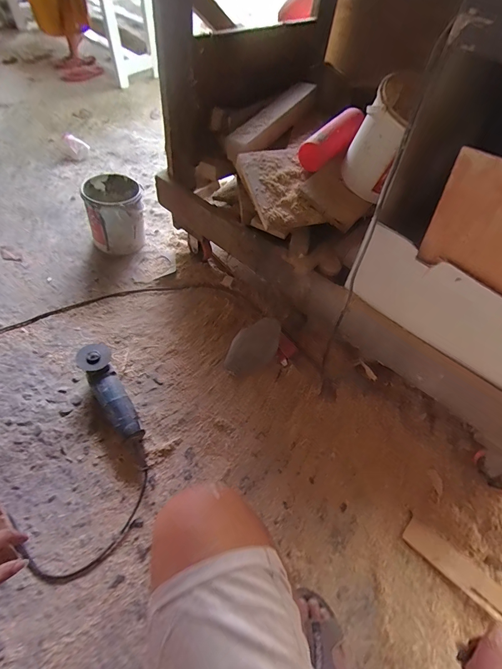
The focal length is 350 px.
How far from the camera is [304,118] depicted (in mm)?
1114

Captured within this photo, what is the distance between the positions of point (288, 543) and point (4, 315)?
1025mm

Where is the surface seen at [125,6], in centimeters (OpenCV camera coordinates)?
(-73.6, -192.3, 202.4)

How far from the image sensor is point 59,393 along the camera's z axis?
0.890 m

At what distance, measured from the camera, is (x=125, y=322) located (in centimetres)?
104.5

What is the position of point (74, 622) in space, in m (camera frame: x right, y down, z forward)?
(-0.318, 0.521, 0.624)

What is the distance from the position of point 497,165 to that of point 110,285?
104.2 cm

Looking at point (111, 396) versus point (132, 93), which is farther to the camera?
point (132, 93)

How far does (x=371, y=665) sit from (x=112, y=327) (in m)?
0.972

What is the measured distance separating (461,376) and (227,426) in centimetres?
53.1

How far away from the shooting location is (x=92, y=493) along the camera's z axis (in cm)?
75.4

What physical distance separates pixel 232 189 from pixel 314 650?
44.49 inches

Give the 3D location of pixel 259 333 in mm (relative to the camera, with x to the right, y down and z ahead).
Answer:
(22, -2, 943)

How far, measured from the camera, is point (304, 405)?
893 mm

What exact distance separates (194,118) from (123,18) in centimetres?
183.9

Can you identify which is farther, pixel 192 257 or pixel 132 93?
pixel 132 93

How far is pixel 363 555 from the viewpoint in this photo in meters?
0.714

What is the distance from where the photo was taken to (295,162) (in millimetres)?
857

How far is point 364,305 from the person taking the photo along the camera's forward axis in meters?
0.721

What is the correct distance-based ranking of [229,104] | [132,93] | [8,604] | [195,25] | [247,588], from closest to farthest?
1. [247,588]
2. [8,604]
3. [195,25]
4. [229,104]
5. [132,93]

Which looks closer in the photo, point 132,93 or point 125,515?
point 125,515

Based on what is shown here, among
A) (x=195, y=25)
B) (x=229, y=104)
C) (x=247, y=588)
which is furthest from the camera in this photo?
(x=229, y=104)

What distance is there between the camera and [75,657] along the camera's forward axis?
596 mm
